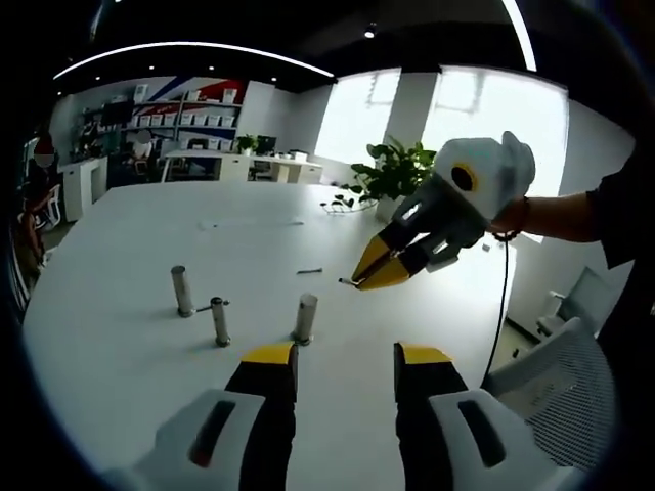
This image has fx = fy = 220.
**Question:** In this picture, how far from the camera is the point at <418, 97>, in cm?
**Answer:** Looking through the camera, the point at <418, 97> is about 228.2 centimeters away.

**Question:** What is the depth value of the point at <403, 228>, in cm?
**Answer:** The camera is separated from the point at <403, 228> by 19.5 centimeters.

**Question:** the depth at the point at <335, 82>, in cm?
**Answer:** The distance between the lens and the point at <335, 82> is 368.7 centimeters.

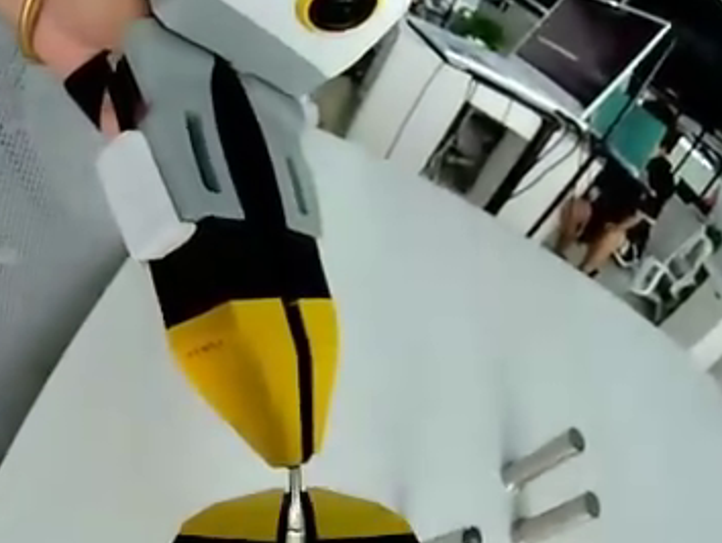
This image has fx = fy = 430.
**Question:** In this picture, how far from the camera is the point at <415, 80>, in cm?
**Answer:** Looking through the camera, the point at <415, 80> is about 186.6 centimeters away.

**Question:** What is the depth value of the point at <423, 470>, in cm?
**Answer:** The camera is separated from the point at <423, 470> by 25.3 centimeters.

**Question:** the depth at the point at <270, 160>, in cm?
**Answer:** The distance between the lens and the point at <270, 160> is 13.8 centimeters.

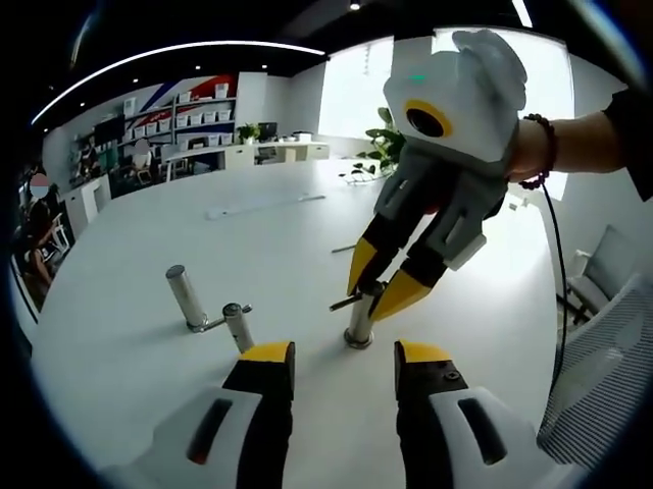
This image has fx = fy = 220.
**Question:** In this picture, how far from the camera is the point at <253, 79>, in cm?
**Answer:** Looking through the camera, the point at <253, 79> is about 372.8 centimeters away.

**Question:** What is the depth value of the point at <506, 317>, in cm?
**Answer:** The camera is separated from the point at <506, 317> by 20.9 centimeters.

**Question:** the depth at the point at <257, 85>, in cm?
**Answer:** The distance between the lens and the point at <257, 85> is 386.1 centimeters.

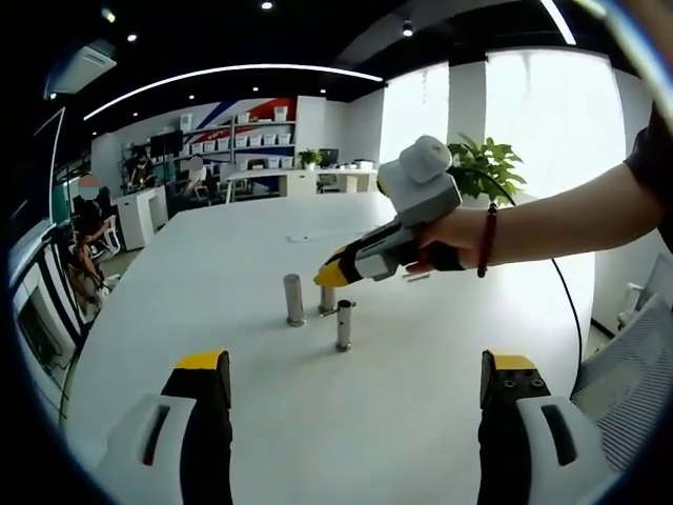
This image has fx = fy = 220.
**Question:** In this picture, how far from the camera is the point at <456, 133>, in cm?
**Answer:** Looking through the camera, the point at <456, 133> is about 237.5 centimeters away.

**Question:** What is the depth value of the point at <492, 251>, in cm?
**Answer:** The camera is separated from the point at <492, 251> by 16.3 centimeters.

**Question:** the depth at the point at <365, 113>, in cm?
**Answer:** The distance between the lens and the point at <365, 113> is 442.8 centimeters.

